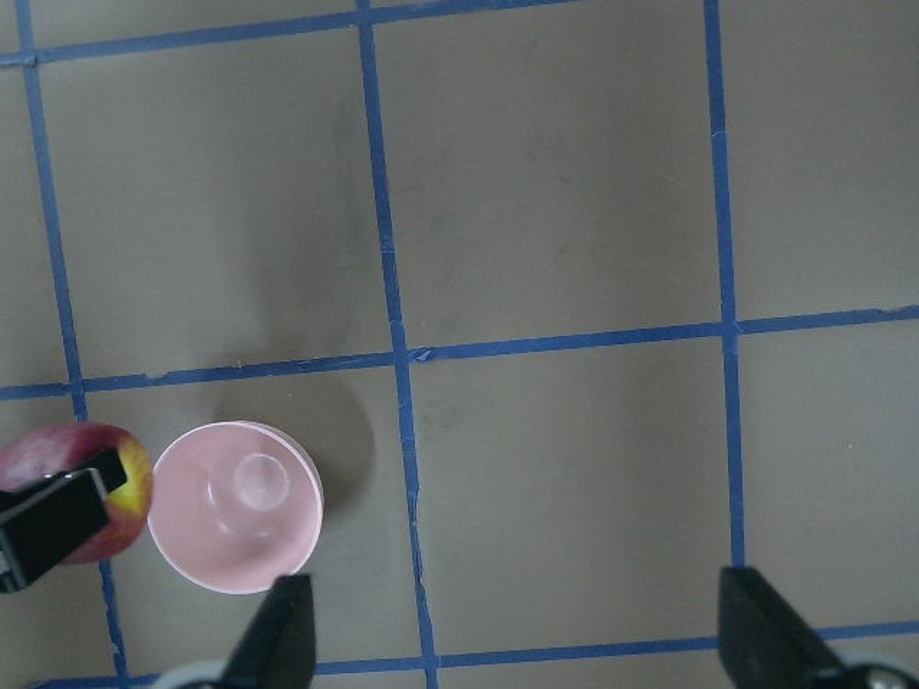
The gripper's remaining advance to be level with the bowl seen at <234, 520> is 33.3 centimetres.
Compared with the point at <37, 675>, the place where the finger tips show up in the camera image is higher.
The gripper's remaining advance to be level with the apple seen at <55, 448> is 18.6 centimetres.
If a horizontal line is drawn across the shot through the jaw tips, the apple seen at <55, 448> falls above it.
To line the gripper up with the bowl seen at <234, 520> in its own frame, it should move 18.7 centimetres to the left and 10.9 centimetres down.
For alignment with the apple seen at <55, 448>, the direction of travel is left.
